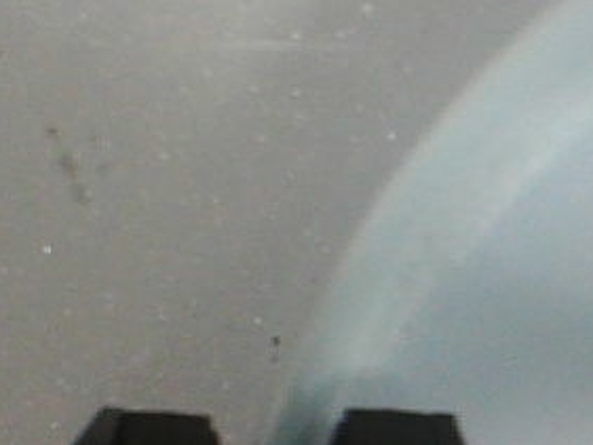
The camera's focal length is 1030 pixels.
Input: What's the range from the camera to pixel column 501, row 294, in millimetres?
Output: About 126 mm.
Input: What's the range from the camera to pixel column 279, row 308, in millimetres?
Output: About 127 mm.
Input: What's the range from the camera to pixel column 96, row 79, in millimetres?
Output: About 124 mm.
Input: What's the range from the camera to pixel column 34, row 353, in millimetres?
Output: About 128 mm.
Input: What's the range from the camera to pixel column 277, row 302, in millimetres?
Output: About 127 mm.
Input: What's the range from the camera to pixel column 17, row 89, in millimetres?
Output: About 124 mm.
